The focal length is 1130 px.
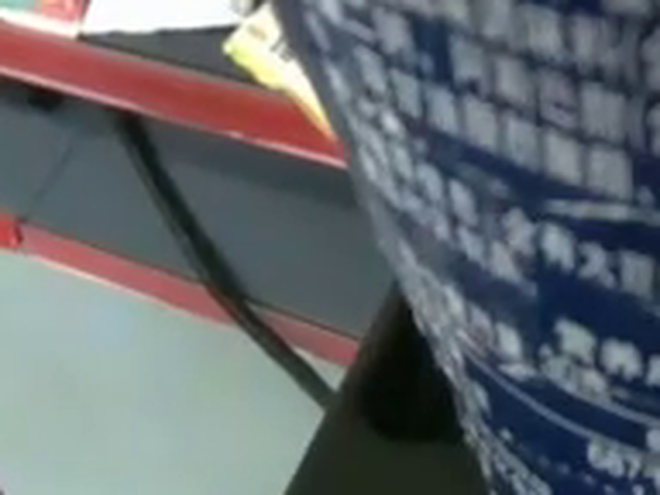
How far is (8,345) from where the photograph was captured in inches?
57.23

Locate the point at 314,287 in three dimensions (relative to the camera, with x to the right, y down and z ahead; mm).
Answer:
(-11, 39, 1198)

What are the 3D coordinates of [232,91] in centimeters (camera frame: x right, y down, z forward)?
(-6.3, -10.7, 80.1)

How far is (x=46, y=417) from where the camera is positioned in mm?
1395

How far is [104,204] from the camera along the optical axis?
1348 millimetres

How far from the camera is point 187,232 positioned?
1282 mm

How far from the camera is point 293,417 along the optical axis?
126.6cm

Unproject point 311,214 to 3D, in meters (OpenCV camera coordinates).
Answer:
(-0.016, -0.035, 1.232)

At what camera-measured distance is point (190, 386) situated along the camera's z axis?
4.365 ft

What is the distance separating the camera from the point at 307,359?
48.17 inches

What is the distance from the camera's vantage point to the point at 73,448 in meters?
1.364

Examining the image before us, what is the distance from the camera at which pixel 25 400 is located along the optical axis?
4.641ft
